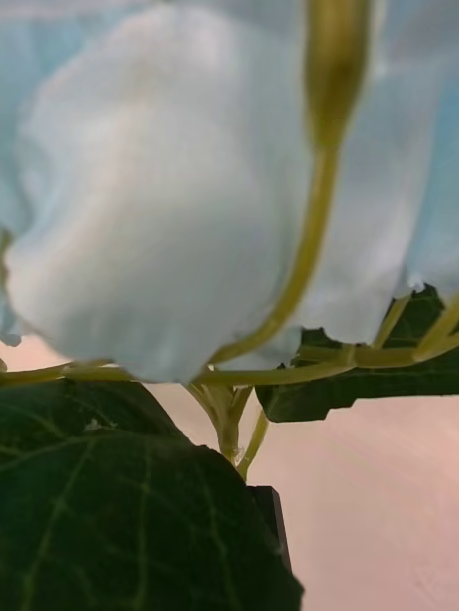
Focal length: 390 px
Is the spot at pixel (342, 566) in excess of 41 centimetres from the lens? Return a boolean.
false
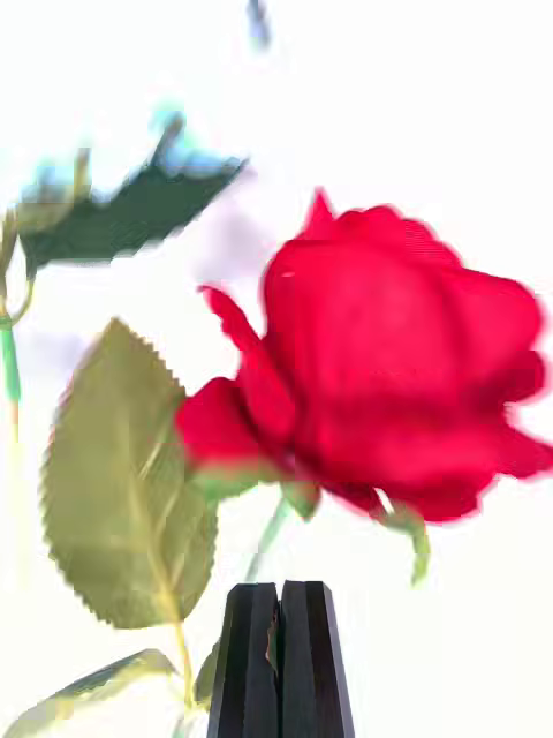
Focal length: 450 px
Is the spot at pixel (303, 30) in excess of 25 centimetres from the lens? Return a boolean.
false
